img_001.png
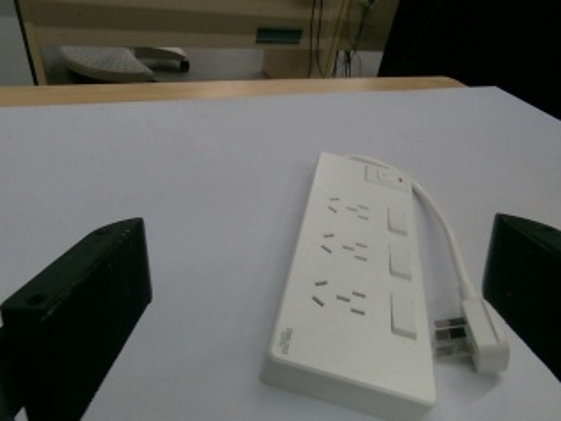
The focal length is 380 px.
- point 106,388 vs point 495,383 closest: point 106,388
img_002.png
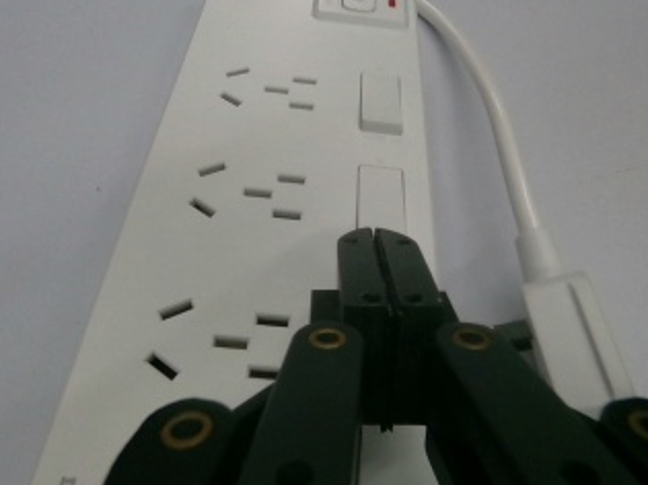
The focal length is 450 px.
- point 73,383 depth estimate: 4in
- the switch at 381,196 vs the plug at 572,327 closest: the plug
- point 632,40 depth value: 9in
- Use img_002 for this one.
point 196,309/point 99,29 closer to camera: point 196,309
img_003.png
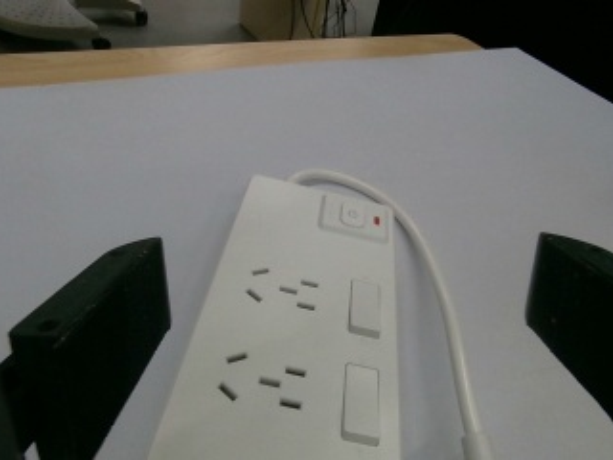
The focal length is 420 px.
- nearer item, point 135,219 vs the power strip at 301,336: the power strip at 301,336
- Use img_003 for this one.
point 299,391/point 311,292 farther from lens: point 311,292
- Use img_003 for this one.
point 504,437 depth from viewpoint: 7in
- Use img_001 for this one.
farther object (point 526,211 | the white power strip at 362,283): point 526,211
